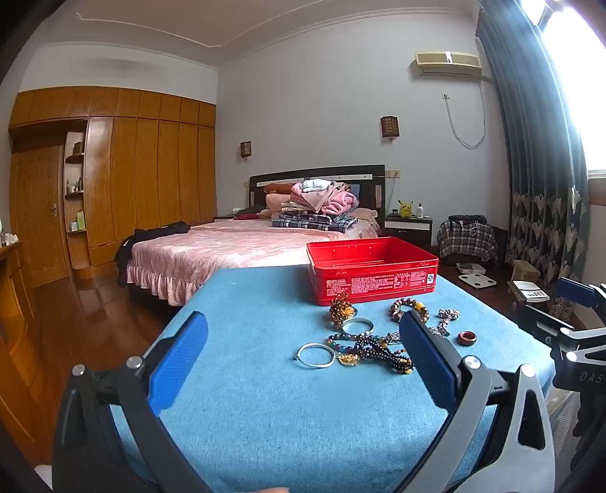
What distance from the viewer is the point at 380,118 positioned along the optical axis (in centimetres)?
230.4

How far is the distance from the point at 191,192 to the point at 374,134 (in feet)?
9.268

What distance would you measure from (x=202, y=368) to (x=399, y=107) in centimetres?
287.3

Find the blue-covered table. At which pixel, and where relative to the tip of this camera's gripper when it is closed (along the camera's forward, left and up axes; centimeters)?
[258,410], offset (5.1, 4.4, -11.9)

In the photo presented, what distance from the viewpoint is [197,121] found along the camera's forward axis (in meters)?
3.191

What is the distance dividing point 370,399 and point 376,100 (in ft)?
9.586

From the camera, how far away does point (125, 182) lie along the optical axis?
7.617 ft

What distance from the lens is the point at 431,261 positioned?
0.397 metres

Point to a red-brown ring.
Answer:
(467,338)

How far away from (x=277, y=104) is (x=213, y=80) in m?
1.695

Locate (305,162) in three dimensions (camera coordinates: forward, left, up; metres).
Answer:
(2.888, -0.015, 1.127)

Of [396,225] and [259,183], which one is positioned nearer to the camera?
[396,225]

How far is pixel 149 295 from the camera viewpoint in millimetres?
1776

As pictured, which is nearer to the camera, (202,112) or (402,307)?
(402,307)

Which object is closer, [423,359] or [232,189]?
[423,359]

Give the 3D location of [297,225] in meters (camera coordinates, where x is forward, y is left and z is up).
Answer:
(1.708, 0.052, 0.170)

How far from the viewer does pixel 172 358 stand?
0.230 feet

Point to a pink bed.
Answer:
(227, 247)

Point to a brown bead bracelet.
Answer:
(411, 309)

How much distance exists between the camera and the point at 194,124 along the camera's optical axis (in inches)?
124.44

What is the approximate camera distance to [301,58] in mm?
2530

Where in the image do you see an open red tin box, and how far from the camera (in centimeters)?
[373, 275], 39.2 centimeters

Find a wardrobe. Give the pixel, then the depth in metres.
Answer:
(152, 171), 2.666 metres
